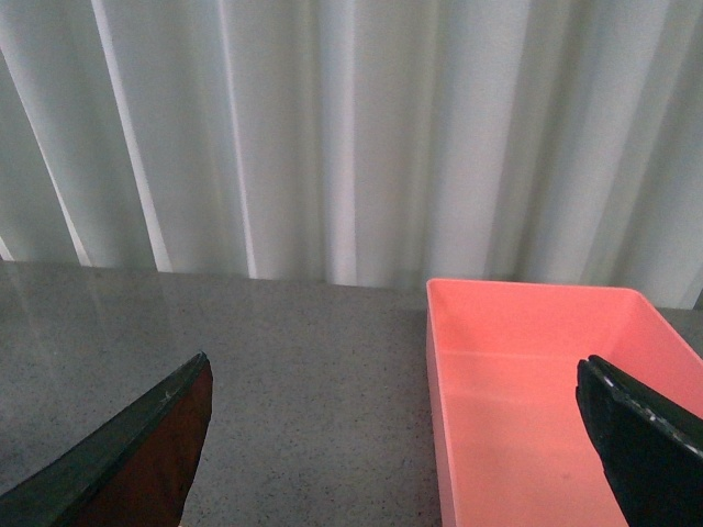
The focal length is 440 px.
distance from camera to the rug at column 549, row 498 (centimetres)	Not in frame.
the point at column 133, row 32 minus the point at column 88, row 485 depth (centimetres)	49.0
the desktop at column 275, row 374 distance from the point at column 288, row 493 (centimetres)	15.7
the point at column 685, row 367 depth (centimetres)	41.0
